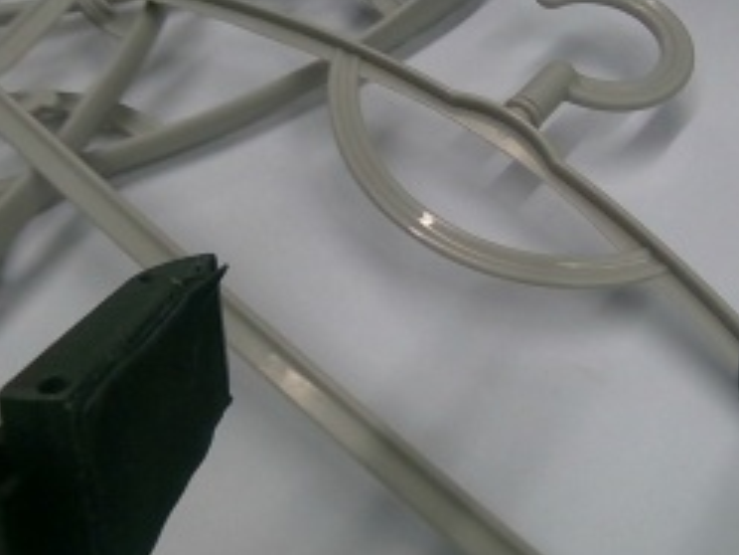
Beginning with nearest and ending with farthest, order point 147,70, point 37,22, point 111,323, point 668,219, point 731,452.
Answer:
point 111,323, point 731,452, point 668,219, point 37,22, point 147,70

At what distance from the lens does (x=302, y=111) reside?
235mm

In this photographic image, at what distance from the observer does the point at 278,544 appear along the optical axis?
0.158 metres

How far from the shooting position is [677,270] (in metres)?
0.179

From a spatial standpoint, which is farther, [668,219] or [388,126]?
[388,126]

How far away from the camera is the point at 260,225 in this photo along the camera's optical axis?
20.9 cm

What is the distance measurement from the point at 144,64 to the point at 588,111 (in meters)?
0.170

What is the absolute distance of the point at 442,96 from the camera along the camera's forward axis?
0.670ft

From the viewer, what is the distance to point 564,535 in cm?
15.4

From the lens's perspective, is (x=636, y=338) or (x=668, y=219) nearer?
(x=636, y=338)

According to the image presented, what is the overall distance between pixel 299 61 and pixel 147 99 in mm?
58

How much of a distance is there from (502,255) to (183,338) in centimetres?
11.7

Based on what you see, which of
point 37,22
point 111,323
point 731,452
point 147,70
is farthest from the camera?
point 147,70

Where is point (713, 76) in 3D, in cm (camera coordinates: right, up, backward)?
(13.1, 7.7, -23.3)

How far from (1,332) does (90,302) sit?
2.5 cm

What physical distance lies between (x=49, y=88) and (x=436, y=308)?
172 mm

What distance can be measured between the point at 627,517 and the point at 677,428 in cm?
2.8

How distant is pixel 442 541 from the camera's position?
6.14 inches

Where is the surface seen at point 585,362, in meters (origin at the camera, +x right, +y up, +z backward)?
(0.060, -0.024, -0.177)

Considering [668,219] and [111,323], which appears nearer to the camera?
[111,323]

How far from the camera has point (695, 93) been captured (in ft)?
0.749

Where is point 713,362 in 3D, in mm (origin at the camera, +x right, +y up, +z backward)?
(96, -24, -174)

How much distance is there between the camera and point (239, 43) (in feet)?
0.843
